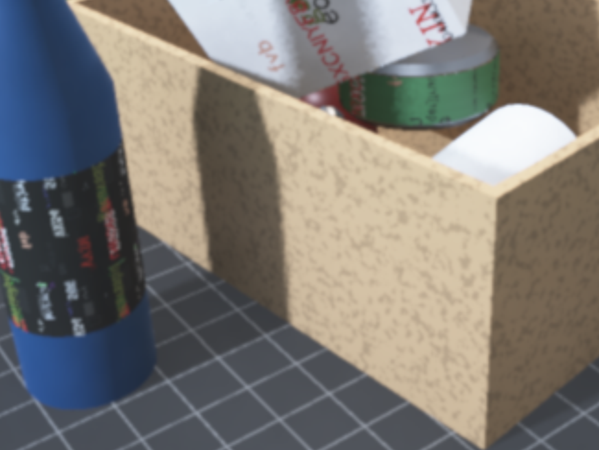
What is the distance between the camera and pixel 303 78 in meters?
0.494

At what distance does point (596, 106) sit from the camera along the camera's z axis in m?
0.543

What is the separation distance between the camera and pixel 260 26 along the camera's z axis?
0.479 m

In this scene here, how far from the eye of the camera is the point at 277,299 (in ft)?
1.625

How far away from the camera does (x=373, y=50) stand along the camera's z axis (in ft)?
1.555

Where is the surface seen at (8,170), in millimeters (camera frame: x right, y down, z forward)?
(-110, -21, 390)

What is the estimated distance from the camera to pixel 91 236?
16.21 inches

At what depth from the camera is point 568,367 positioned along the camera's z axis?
44.2 centimetres

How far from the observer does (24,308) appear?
42.8cm

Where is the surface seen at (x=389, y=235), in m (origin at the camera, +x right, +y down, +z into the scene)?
(0.036, 0.004, 0.407)

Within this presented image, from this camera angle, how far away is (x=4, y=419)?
45.1 cm
